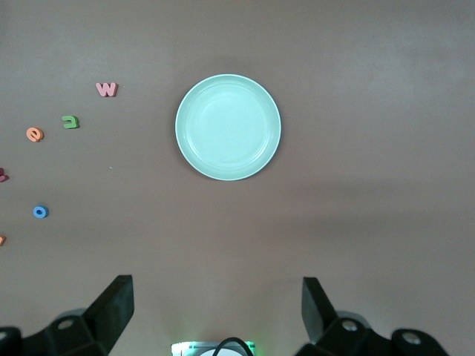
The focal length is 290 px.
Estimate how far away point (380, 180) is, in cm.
59.8
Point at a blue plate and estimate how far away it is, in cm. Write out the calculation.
Location: (228, 118)
Edges: (175, 127), (280, 127)
Span in pixels = 280 - 175 = 105 px
Actual span ≈ 19.9 cm
Distance = focal length × actual span / span in pixels = 290 × 19.9 / 105 = 55.0 cm
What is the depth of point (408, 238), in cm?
62.8
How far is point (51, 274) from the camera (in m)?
0.62
